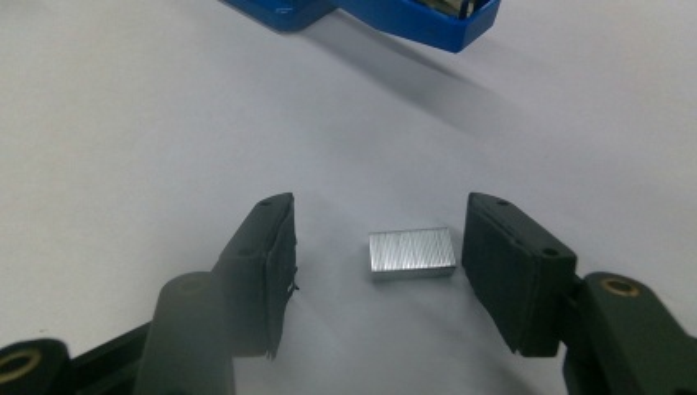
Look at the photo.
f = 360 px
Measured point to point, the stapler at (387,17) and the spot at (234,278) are 11 cm apart.
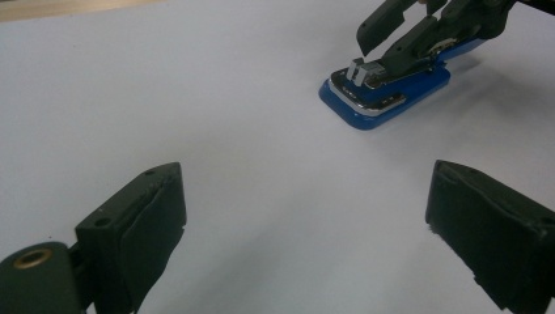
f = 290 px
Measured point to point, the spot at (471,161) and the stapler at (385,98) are 8 cm apart.
